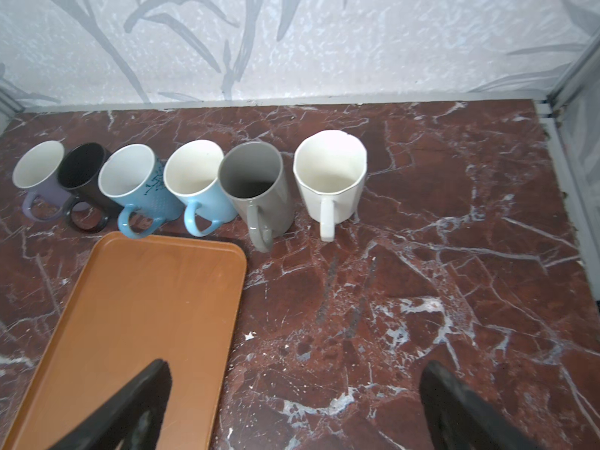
Input: Give the depth of the surface at column 448, row 161 relative to the camera. Answer in a sentence.
Output: Seen from the camera, the surface at column 448, row 161 lies at a depth of 39.9 centimetres.
Input: I'd like to know how much farther the surface at column 20, row 248 is than the surface at column 101, row 381 from where the camera is. Answer in a sentence.
Output: The offset in depth of the surface at column 20, row 248 relative to the surface at column 101, row 381 is 11.4 centimetres.
Input: Compute the depth of the surface at column 17, row 413 in camera coordinates. Answer in a sentence.
Output: Relative to the camera, the surface at column 17, row 413 sits at a depth of 31.7 centimetres.
Input: From the viewpoint of this shot, is the surface at column 340, row 305 under 60 centimetres away? True or false?
Output: true
